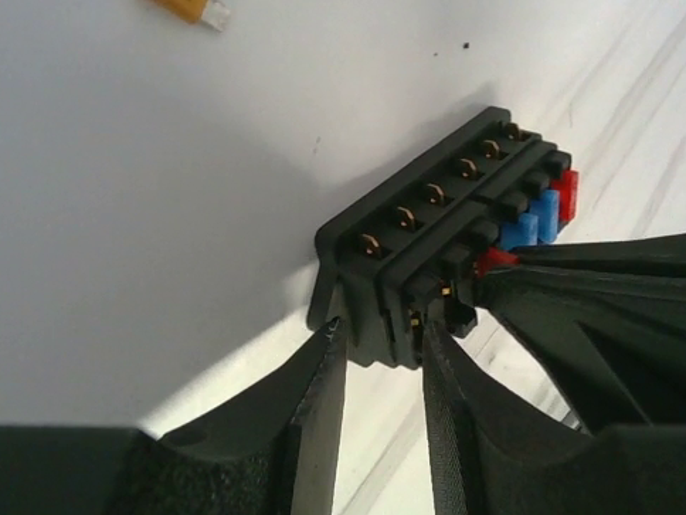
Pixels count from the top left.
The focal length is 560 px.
the spot at pixel 537,327 observed depth: 0.144 m
line length the spot at pixel 312,505 to the spot at pixel 153,216: 0.066 m
distant one of the spot at pixel 434,161, the spot at pixel 153,216: The spot at pixel 434,161
Euclidean distance the spot at pixel 55,214 to the spot at pixel 537,327: 0.114 m
d(the spot at pixel 577,484, the spot at pixel 359,405): 0.167 m
